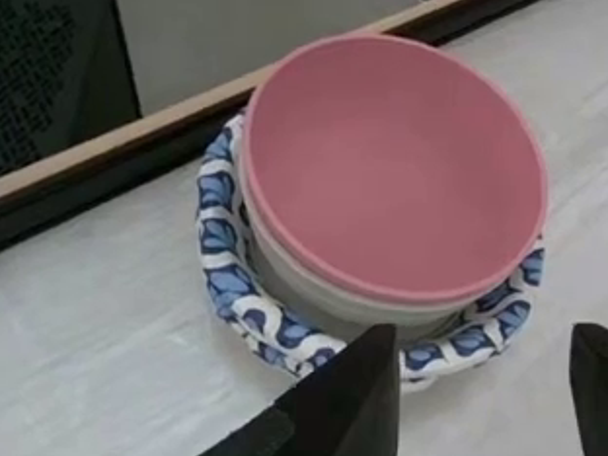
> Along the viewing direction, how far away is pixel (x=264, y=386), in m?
0.345 m
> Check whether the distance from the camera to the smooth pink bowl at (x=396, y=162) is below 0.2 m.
no
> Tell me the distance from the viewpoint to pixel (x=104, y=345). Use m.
0.351 m
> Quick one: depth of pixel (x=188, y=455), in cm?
32.6 cm
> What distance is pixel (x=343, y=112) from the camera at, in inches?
12.8 in
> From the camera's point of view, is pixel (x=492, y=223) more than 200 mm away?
yes
